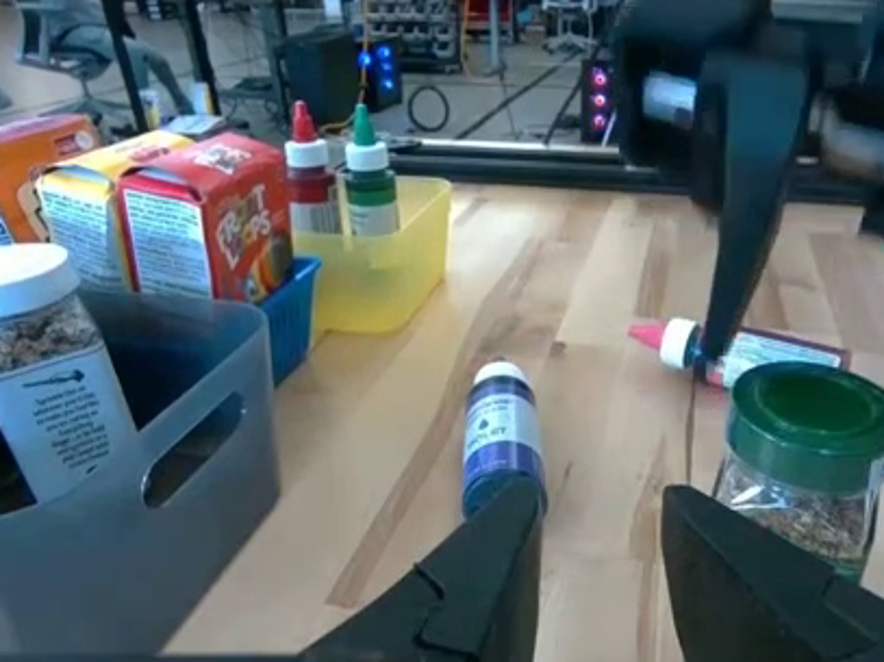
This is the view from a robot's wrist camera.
* **end effector lateral offset to the jar at pixel [809, 456]:** right by 2in
* **Euclidean distance to the purple bottle at pixel [500, 428] from fingertips:** 8in
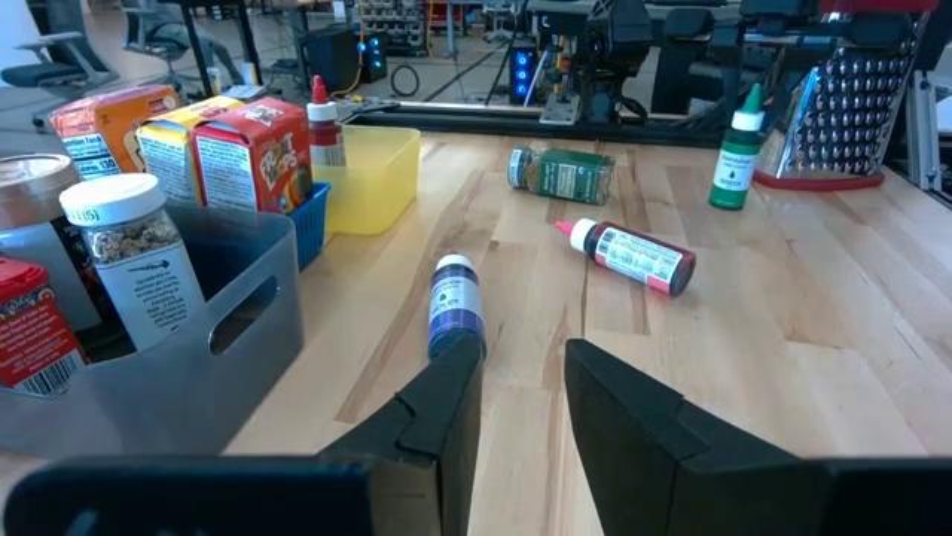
* **end effector lateral offset to the red-label bottle at pixel [637, 255]:** right by 5in
* **Euclidean distance to the purple-label bottle at pixel [454, 307] from fingertips:** 8in
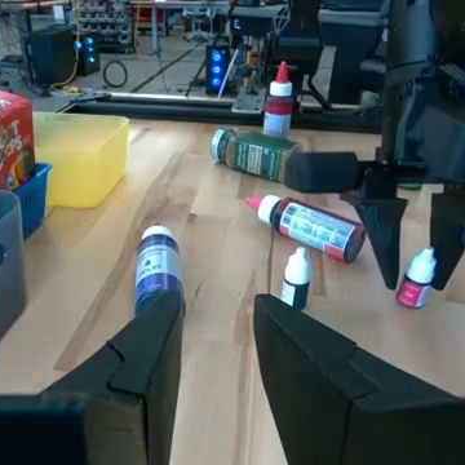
* **end effector lateral offset to the green-labelled jar:** right by 4in
* **Euclidean distance to the red-capped bottle at pixel [306, 224] from fingertips:** 11in
